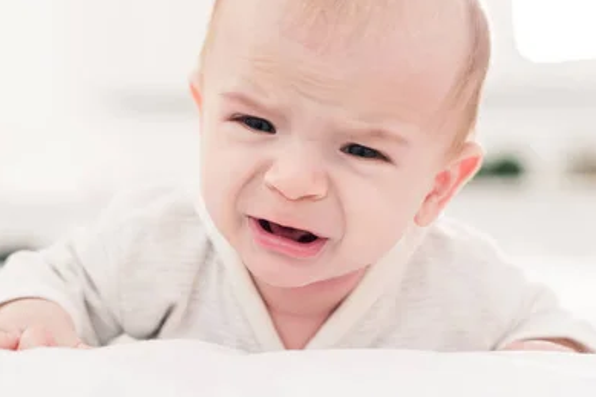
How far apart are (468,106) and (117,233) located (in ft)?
1.27

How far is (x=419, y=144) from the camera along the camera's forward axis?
77cm

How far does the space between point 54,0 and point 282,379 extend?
385cm

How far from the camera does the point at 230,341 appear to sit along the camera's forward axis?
3.03 feet

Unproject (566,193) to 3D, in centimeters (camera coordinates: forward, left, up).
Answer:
(382, -108, 2)

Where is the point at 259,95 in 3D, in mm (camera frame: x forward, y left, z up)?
(726, 30, 80)

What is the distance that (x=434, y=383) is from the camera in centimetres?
51

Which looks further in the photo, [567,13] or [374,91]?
[567,13]

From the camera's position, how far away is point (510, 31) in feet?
12.7

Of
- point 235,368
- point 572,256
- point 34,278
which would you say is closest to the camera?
point 235,368

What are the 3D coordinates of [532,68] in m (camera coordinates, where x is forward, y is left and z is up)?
(3.84, -0.95, 0.53)

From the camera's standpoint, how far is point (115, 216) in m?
1.00

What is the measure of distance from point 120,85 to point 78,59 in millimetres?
248

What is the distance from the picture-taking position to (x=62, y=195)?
3808 millimetres

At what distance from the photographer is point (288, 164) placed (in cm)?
70

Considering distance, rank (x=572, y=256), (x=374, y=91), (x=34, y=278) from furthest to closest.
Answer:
(x=572, y=256)
(x=34, y=278)
(x=374, y=91)

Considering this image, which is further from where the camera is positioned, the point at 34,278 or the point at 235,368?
the point at 34,278

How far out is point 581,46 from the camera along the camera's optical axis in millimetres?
3888

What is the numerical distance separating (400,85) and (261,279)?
0.84 ft

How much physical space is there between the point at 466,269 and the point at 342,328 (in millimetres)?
160

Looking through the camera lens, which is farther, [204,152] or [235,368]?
[204,152]

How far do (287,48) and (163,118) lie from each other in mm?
3368

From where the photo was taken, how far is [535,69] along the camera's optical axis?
383 centimetres
